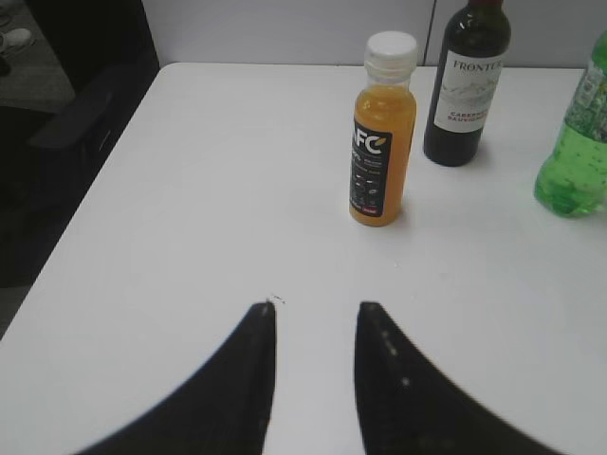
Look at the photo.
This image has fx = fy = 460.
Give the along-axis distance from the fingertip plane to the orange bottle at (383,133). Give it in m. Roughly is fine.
around 0.28 metres

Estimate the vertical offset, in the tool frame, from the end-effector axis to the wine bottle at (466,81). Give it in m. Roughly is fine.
0.03 metres up

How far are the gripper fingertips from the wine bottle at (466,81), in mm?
around 400 millimetres

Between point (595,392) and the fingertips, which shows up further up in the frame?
the fingertips

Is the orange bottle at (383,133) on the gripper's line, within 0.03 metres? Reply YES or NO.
NO

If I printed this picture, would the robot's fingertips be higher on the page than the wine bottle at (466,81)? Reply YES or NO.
NO

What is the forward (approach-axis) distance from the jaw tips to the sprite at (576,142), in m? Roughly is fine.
around 0.31 metres

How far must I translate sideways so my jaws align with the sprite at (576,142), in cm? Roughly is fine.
23 centimetres right

